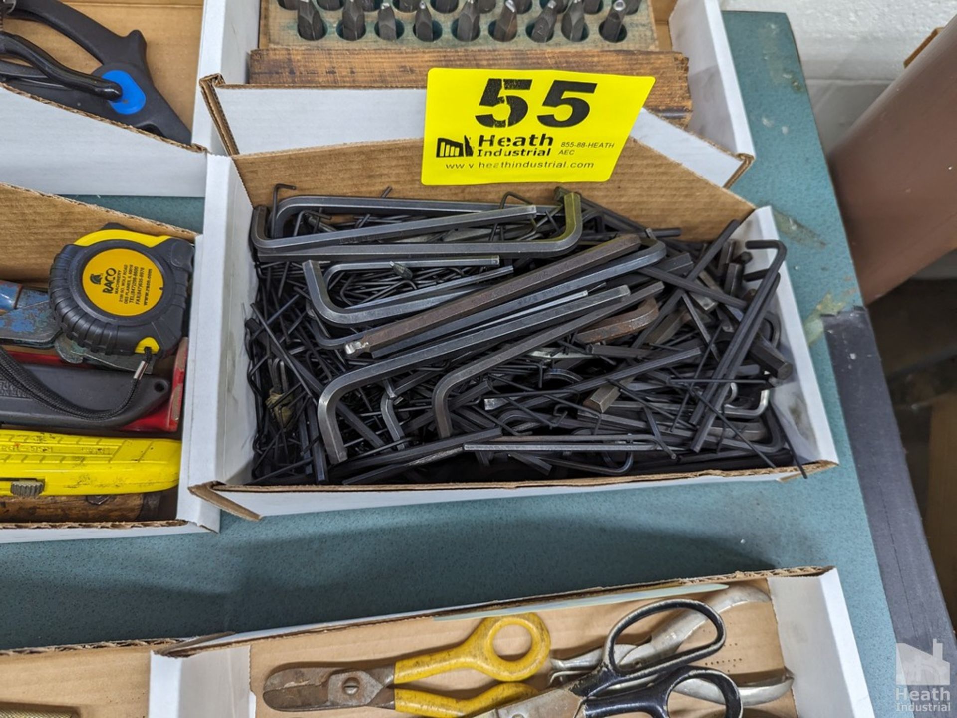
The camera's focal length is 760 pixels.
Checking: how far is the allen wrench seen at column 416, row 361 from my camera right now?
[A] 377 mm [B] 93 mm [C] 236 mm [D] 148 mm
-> A
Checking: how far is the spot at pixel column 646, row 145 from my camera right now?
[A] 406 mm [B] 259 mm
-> A
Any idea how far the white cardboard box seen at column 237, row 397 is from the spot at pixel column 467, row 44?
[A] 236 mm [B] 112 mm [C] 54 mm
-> A
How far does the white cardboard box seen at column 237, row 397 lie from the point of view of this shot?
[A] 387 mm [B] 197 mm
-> A
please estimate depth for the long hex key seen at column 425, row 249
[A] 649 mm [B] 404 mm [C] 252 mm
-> B
